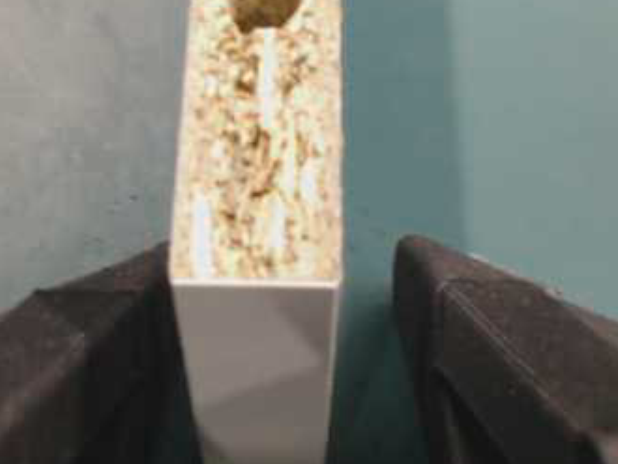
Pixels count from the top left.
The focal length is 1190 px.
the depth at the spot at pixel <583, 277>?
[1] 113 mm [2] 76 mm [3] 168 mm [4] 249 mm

3

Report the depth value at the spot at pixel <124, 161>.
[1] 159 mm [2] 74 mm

1

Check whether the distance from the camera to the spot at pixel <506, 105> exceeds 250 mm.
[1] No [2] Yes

1

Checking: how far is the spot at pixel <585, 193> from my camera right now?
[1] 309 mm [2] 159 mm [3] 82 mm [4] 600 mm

2

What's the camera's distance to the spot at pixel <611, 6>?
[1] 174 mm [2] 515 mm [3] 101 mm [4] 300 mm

1

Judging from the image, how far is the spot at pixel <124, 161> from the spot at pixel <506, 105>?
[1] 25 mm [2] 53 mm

2

